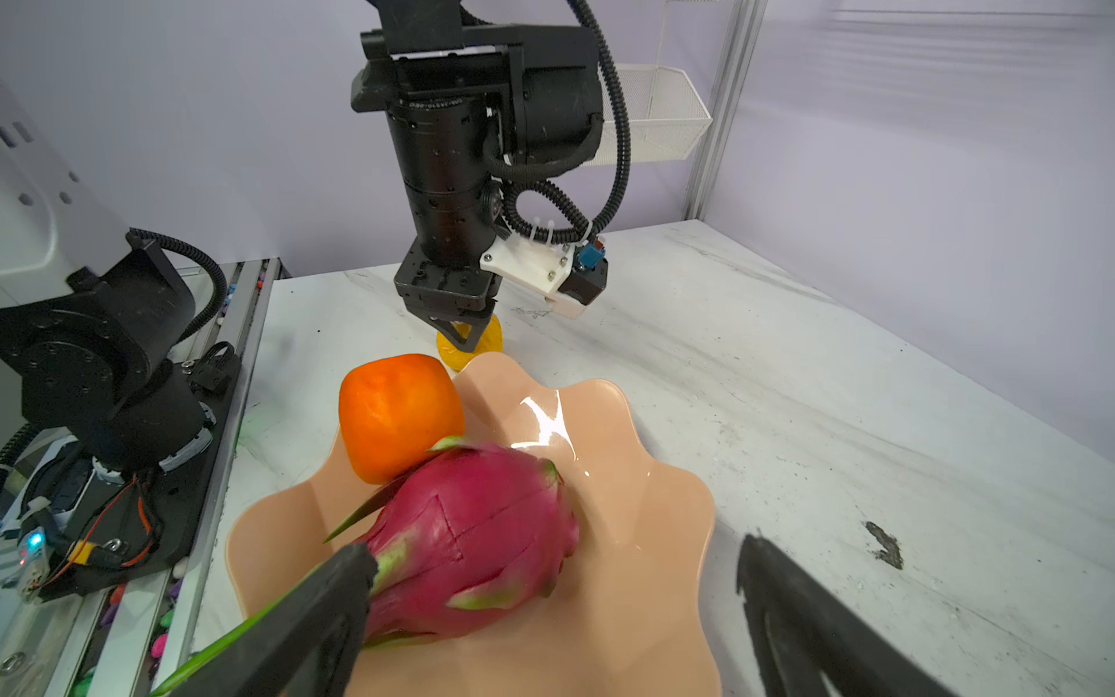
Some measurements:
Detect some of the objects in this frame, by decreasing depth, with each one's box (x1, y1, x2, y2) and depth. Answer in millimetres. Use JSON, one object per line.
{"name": "orange persimmon", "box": [339, 354, 465, 484], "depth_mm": 223}
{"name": "peach scalloped bowl", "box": [226, 353, 721, 697], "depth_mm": 217}
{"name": "pink dragon fruit", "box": [342, 439, 579, 646], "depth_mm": 177}

